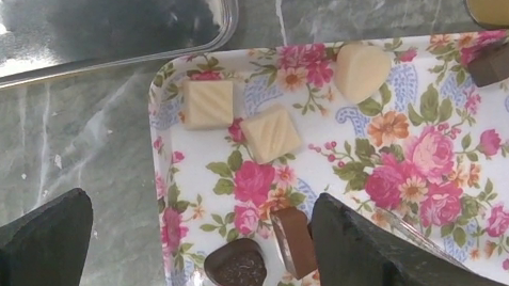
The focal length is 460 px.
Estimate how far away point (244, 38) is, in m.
0.259
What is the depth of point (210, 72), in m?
0.252
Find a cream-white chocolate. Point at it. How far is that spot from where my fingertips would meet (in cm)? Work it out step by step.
Where the fingertips would meet: pixel (199, 199), depth ≈ 14.9 cm
Cream-white chocolate: pixel (271, 136), depth ≈ 24.8 cm
Ahead = object depth - fingertip depth = 24.8 - 14.9 = 9.9 cm
Right of the fingertips ≈ 3.5 cm
Down from the fingertips ≈ -2.2 cm
Distance = √(ahead² + right² + down²) = √(9.9² + 3.5² + (-2.2)²) = 10.7 cm
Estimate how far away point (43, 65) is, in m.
0.245
